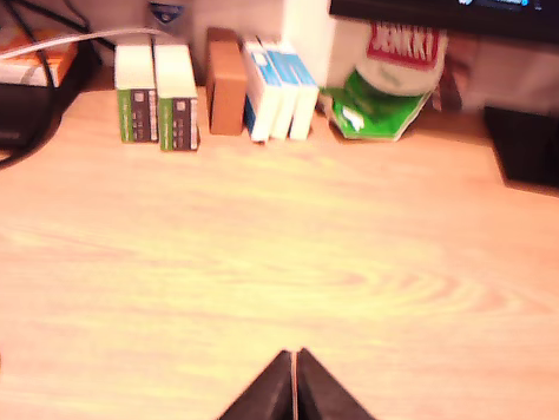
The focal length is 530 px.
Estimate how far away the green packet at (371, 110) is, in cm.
54.3
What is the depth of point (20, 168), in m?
0.40
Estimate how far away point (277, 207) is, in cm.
40.6
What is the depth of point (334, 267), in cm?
35.4
